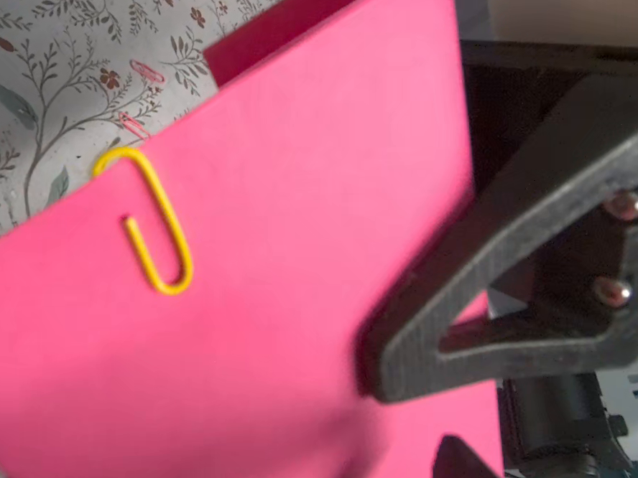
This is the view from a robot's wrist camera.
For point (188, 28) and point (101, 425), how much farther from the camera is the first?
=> About 0.299 meters.
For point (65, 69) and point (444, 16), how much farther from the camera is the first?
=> About 0.171 meters.
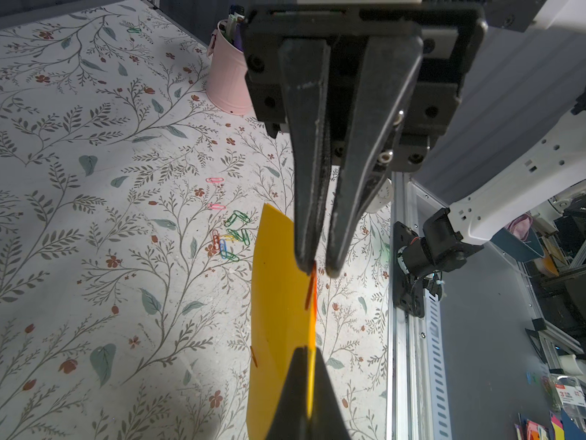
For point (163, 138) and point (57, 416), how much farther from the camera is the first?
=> About 0.182 meters.
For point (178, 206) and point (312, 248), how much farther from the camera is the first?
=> About 0.254 meters.
